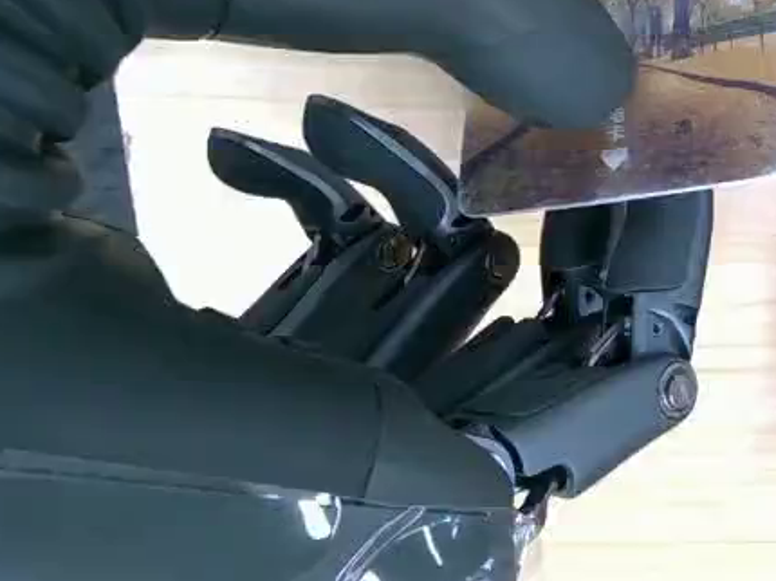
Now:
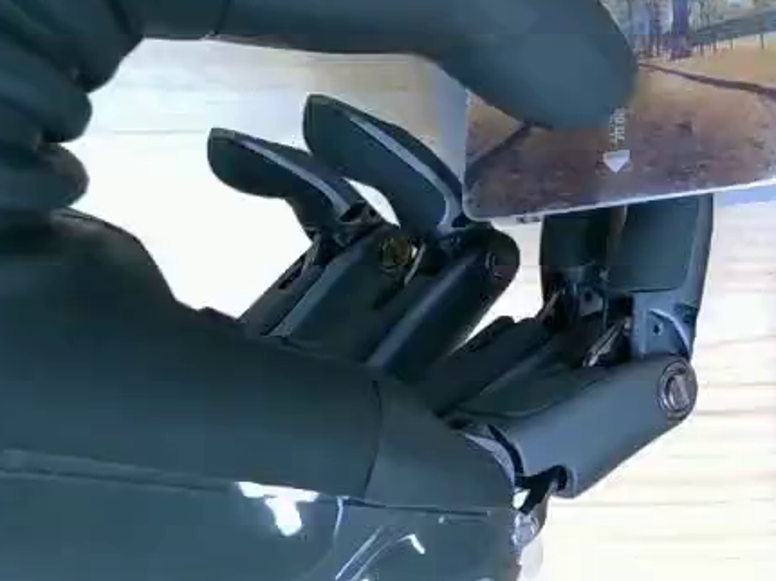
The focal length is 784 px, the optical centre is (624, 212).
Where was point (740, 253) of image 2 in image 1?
[736, 226]
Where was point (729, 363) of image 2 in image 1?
[721, 325]
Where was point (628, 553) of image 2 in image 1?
[622, 498]
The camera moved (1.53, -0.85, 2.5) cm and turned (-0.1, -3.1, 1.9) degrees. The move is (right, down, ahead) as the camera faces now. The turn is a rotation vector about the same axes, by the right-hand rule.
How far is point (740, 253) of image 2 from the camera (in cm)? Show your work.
Same point in image 1: (736, 226)
Lens distortion: small
Corrected for the turn = (736, 226) rotated by (0.1, 3.1, -1.9) degrees = (780, 220)
Parallax in x = 780 − 740 = 40 px
Pixels from centre = 780 − 624 = 156 px
Depth = (focal length × move right − pixels from centre × move ahead) ÷ parallax = (784 × 1.53 − 156 × 2.5) ÷ 40 = (1199.52 − 390) ÷ 40 = 809.52 ÷ 40 = 20.2 cm
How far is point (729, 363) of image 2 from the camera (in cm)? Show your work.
Same point in image 1: (721, 325)
Lens distortion: small
Corrected for the turn = (721, 325) rotated by (0.1, 3.1, -1.9) degrees = (768, 321)
Parallax in y = 321 − 363 = -42 px
Pixels from centre = 321 − 212 = 109 px
Depth = (focal length × move down − pixels from centre × move ahead) ÷ parallax = (784 × (-0.85) − 109 × 2.5) ÷ (-42) = (-666.4 − 272.5) ÷ (-42) = -938.9 ÷ (-42) = 22.4 cm
